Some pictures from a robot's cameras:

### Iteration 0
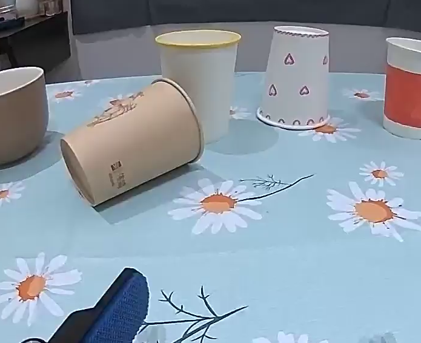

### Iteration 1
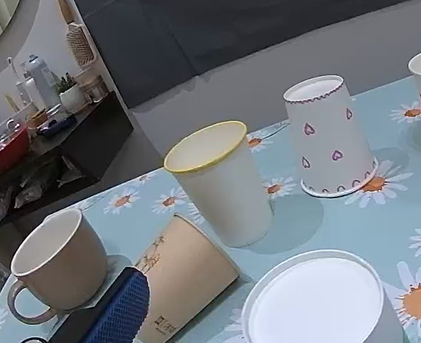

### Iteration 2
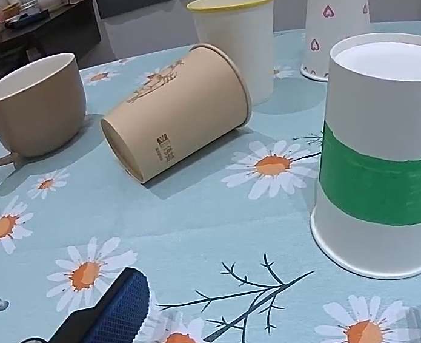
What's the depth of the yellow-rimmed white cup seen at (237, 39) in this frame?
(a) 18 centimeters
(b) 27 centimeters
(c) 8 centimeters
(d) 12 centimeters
b
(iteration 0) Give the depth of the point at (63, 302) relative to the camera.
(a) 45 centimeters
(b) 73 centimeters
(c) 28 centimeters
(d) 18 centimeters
d
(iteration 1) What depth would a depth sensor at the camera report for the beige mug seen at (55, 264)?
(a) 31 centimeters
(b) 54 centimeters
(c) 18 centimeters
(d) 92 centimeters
a
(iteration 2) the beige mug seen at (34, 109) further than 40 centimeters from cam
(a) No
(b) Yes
a
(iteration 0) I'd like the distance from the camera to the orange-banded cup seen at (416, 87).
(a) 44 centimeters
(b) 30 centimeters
b
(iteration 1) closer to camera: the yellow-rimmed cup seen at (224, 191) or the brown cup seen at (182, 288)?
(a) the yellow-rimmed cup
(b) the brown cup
b
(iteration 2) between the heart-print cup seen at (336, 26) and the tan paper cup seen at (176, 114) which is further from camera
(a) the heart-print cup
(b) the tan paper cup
a
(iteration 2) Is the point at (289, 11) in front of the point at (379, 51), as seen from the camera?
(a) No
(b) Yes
a
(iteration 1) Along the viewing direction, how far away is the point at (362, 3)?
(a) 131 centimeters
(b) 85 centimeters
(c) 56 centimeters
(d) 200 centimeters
b
